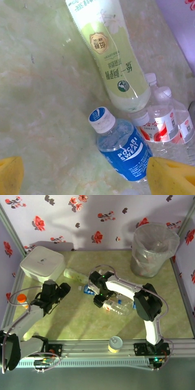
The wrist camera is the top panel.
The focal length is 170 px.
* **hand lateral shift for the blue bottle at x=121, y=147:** Right by 1.8 inches
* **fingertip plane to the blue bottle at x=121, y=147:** 3.6 inches
